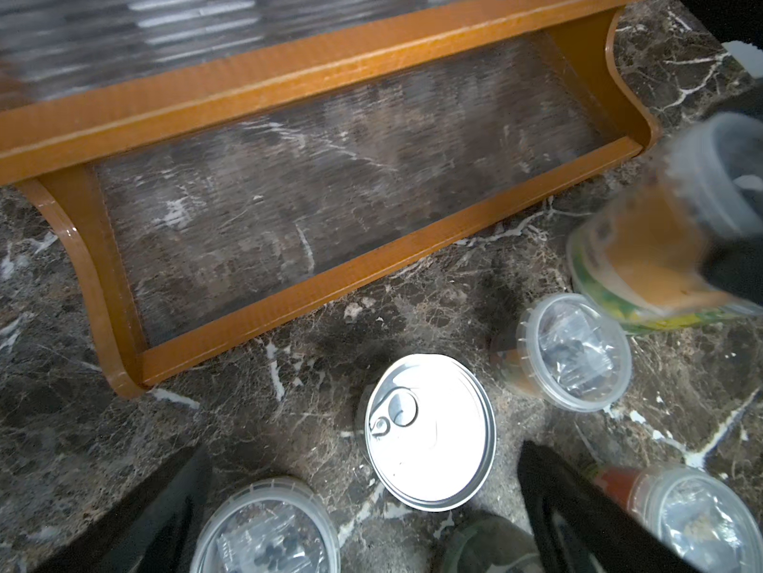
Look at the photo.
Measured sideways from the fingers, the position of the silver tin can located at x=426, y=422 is 3cm to the right.
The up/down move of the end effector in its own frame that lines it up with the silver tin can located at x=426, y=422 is 6cm down.
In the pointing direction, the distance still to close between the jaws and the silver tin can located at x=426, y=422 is 6cm.
